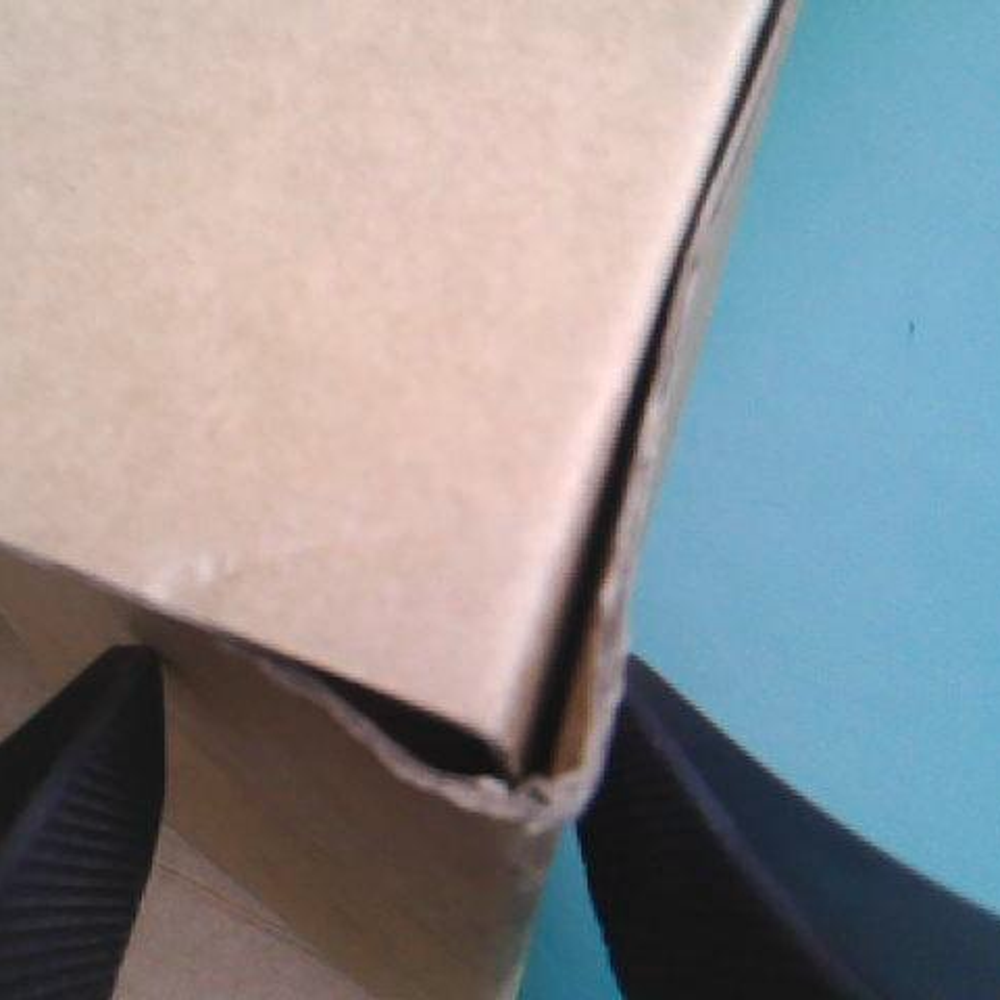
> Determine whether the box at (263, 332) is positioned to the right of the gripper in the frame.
no
